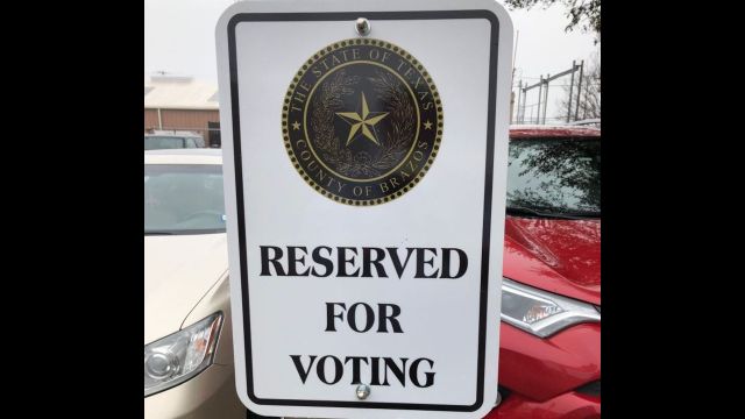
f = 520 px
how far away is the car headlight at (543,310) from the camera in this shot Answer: 258.1 centimetres
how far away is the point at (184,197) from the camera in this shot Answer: 461.6 centimetres
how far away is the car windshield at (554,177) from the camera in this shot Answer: 389.3 centimetres
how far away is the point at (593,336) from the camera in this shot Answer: 247.7 centimetres
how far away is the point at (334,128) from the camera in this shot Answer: 182.9 centimetres
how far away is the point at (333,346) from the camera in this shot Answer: 196.7 centimetres
